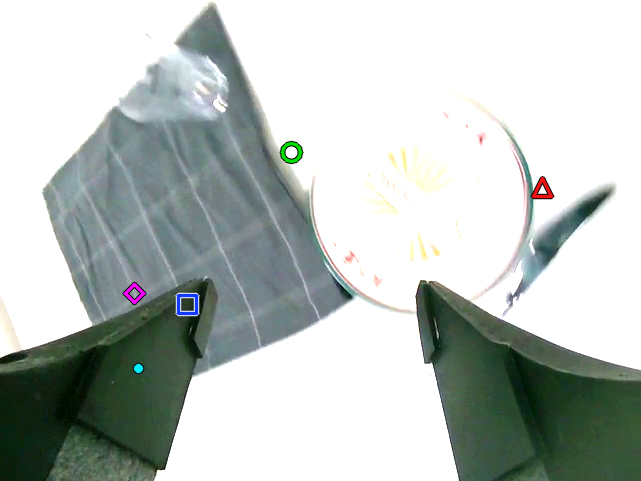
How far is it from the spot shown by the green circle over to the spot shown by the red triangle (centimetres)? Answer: About 23.3 cm.
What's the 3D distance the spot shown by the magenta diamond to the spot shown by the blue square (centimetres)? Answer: About 50.9 cm.
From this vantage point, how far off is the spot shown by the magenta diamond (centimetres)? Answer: About 57.5 cm.
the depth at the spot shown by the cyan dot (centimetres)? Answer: About 9.7 cm.
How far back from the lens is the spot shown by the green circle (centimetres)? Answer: About 40.5 cm.
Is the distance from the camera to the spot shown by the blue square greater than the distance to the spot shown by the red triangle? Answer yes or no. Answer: No.
